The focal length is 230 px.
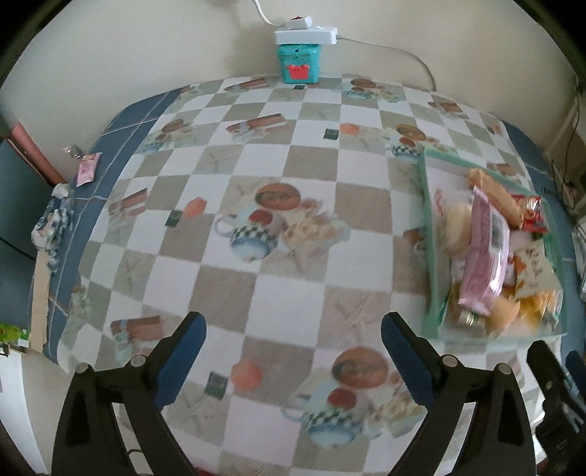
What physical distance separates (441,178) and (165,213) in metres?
0.367

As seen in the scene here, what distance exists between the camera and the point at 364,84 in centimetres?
34.5

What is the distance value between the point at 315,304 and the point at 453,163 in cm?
26.0

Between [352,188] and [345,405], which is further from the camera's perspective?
[352,188]

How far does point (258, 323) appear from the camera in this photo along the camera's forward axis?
19.9 cm

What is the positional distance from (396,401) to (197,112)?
529 millimetres

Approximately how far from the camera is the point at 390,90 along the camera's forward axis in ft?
1.094

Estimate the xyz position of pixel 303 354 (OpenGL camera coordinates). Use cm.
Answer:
(1.0, -9.1, -18.4)

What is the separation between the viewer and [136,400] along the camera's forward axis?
1.75 inches

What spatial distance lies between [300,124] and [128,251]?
304mm

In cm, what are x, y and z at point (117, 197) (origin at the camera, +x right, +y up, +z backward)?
(-29.2, 9.1, -28.6)

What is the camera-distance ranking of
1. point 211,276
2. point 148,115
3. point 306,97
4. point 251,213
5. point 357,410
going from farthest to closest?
point 148,115 > point 306,97 > point 251,213 > point 211,276 > point 357,410

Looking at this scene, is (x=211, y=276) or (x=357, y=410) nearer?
(x=357, y=410)

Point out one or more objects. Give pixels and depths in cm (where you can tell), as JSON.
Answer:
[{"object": "small pink wrapper", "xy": [88, 170]}, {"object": "teal box", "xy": [300, 64], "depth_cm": 31.0}]

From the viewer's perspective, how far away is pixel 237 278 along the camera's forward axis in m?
0.218

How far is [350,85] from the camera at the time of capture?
13.56 inches

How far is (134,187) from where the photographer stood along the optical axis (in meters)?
0.288

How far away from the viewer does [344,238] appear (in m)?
0.224
